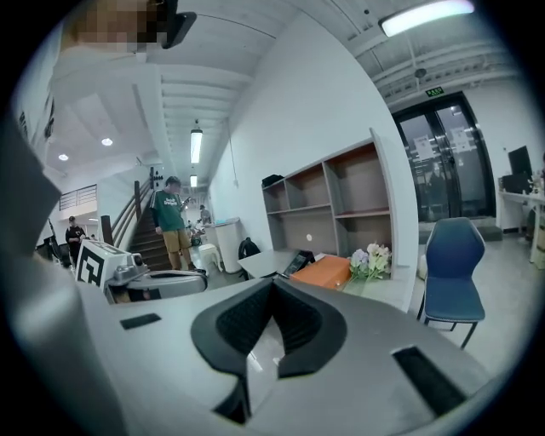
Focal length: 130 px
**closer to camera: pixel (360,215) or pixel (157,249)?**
pixel (360,215)

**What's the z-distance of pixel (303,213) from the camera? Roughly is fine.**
0.9 m

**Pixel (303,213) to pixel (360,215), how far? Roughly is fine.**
0.5 m

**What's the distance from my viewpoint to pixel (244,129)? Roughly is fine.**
1.4 m

